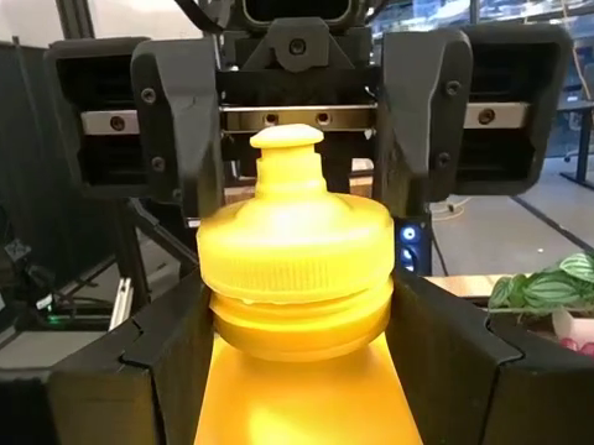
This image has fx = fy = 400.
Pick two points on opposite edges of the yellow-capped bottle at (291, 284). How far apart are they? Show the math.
Actual size ≈ 4.0 cm
Endpoints: (207, 284), (391, 284)
Size in pixels = 391 - 207 = 184 px
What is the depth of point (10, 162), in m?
2.560
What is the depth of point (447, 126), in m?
0.134
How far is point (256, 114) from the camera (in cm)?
14.9
